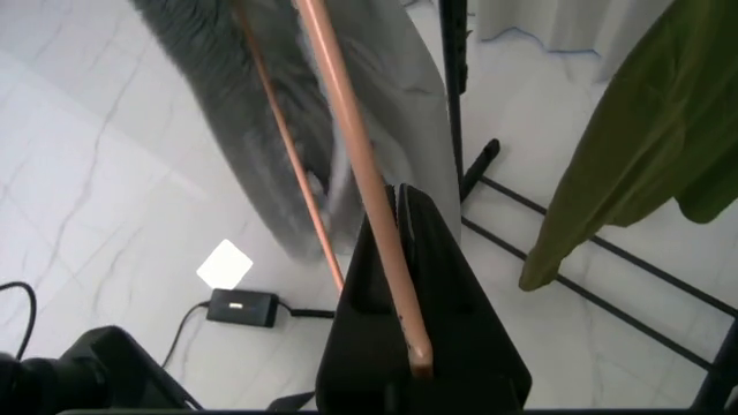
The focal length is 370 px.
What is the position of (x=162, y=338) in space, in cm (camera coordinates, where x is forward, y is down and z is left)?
(117.0, 42.3, 65.4)

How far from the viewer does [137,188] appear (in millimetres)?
1444

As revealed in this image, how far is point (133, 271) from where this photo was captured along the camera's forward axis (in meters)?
1.298

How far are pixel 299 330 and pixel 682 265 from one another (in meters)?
1.033

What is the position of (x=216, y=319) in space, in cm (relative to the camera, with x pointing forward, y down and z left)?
(111.5, 34.5, 45.6)

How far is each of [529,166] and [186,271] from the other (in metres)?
1.166

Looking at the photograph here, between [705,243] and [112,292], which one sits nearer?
[705,243]

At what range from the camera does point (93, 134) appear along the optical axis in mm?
1618

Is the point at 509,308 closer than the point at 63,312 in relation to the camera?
Yes

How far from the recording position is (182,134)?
150.4 centimetres

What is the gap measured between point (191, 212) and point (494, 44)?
1251mm

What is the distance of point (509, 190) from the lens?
1.099 metres

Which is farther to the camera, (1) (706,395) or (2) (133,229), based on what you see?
(2) (133,229)

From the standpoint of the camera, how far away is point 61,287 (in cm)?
133.3

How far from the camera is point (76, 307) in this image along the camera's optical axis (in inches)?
50.62

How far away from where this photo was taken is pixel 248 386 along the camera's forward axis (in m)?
1.053

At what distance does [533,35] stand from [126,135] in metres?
1.658

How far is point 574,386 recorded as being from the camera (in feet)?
2.890

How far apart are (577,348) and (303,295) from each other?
75.1 centimetres

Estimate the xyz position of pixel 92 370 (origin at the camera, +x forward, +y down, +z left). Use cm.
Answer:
(41.4, 18.8, 31.1)

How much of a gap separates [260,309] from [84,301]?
0.709 metres
